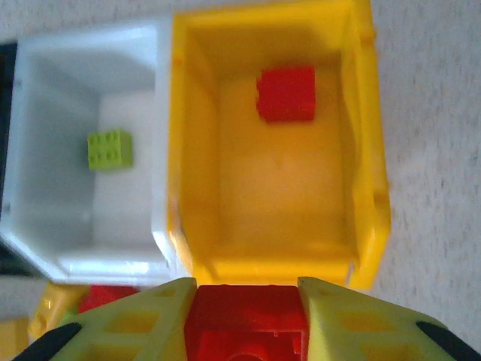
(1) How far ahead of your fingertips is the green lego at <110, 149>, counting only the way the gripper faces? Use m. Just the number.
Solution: 0.170
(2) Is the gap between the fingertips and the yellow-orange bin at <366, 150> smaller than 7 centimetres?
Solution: nope
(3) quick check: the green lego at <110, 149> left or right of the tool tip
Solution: left
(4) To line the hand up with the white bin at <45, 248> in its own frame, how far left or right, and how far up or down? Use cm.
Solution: 14.8 left, then 6.7 down
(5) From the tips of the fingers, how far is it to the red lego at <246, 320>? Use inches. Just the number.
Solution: 0.7
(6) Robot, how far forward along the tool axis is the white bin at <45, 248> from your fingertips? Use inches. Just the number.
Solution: 4.1
